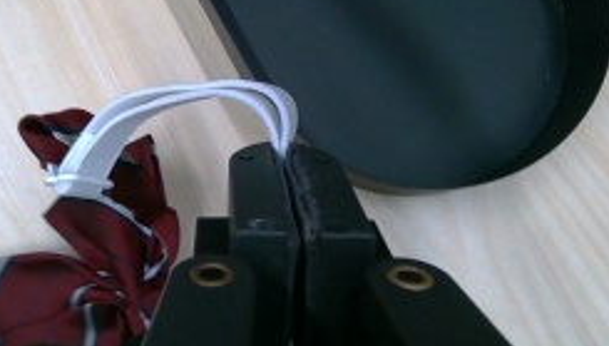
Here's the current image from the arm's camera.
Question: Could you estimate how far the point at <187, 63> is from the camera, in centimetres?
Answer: Approximately 24 cm.

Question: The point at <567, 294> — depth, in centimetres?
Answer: Approximately 25 cm.

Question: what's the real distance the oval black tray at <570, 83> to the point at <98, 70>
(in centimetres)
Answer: Approximately 21 cm.

